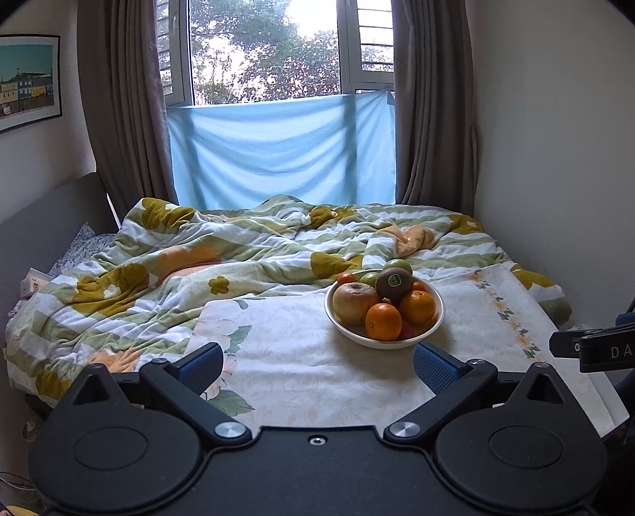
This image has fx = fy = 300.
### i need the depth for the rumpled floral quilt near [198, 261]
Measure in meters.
Somewhere near 0.975 m.

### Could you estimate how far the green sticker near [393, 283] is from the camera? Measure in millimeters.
The green sticker near [393, 283] sits about 439 mm away.

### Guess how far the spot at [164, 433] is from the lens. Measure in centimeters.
Approximately 5.5 cm.

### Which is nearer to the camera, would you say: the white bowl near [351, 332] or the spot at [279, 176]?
It looks like the white bowl near [351, 332] is nearer.

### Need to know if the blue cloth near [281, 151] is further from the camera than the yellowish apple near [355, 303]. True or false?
True.

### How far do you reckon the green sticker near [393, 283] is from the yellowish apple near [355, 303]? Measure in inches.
It's about 2.7 in.

